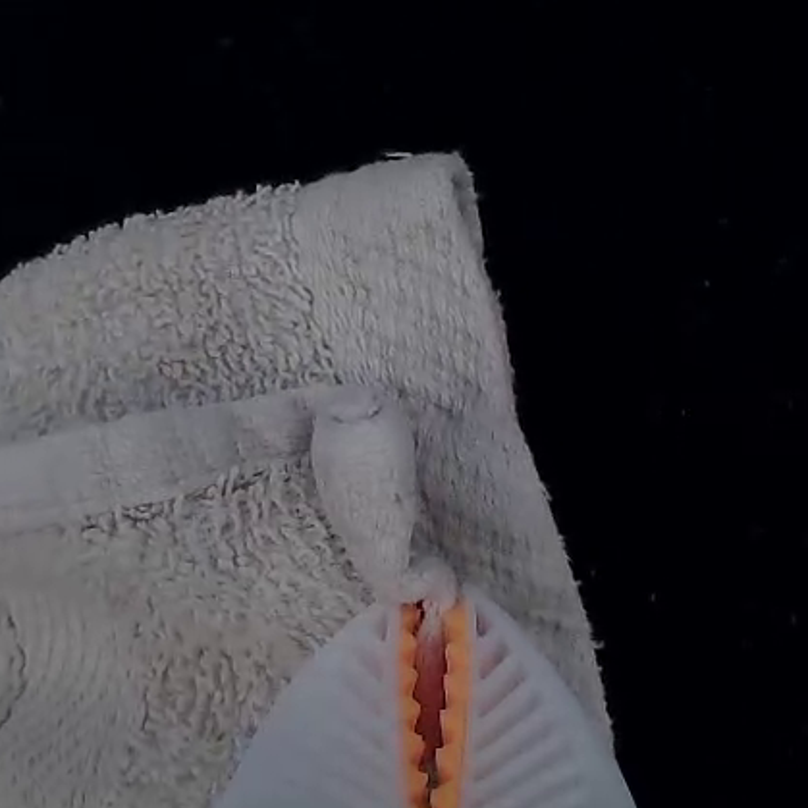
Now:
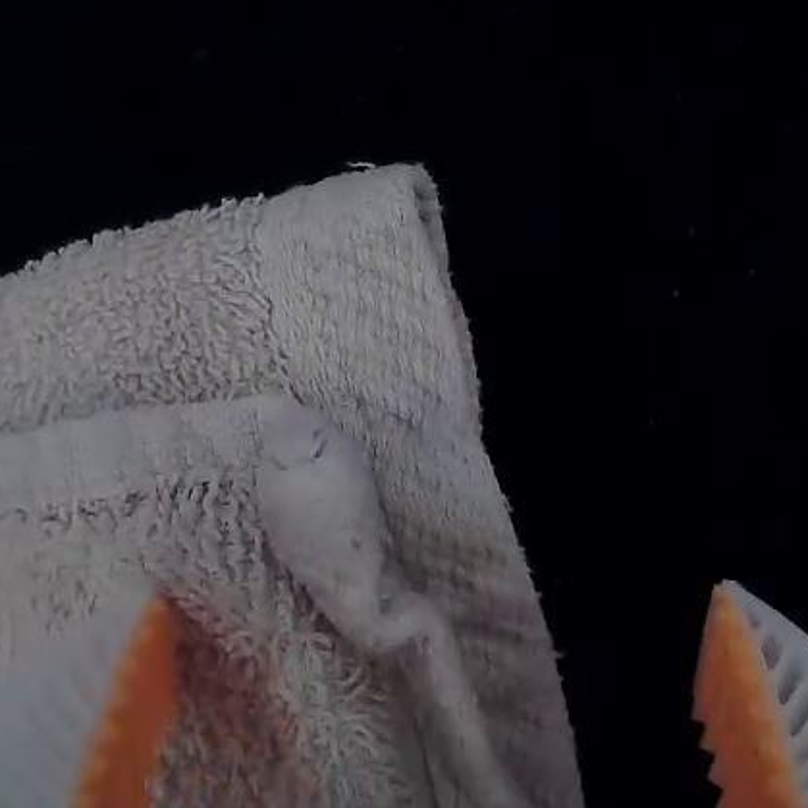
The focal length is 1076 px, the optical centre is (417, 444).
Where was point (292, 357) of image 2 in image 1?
[334, 348]
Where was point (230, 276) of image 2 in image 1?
[269, 268]
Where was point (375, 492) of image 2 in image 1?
[412, 481]
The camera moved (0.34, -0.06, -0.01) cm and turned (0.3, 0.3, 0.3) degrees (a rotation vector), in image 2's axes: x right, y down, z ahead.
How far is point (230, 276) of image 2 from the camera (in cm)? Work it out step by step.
In image 1: (269, 268)
Lens distortion: small
With the camera's turn undone = (269, 268) rotated by (-0.3, -0.3, -0.3) degrees = (262, 274)
Disparity in x = 262 − 230 = 32 px
Pixels from centre = 262 − 417 = -155 px
Depth = (focal length × move right − pixels from centre × move ahead) / disparity = (1076 × 0.34 − (-155) × (-0.01)) / 32 = (365.84 − 1.55) / 32 = 364.29 / 32 = 11.4 cm
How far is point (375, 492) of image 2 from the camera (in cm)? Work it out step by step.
In image 1: (412, 481)
Lens distortion: small
With the camera's turn undone = (412, 481) rotated by (-0.3, -0.3, -0.3) degrees = (407, 487)
Disparity in x = 407 − 375 = 32 px
Pixels from centre = 407 − 417 = -10 px
Depth = (focal length × move right − pixels from centre × move ahead) / disparity = (1076 × 0.34 − (-10) × (-0.01)) / 32 = (365.84 − 0.1) / 32 = 365.74 / 32 = 11.4 cm
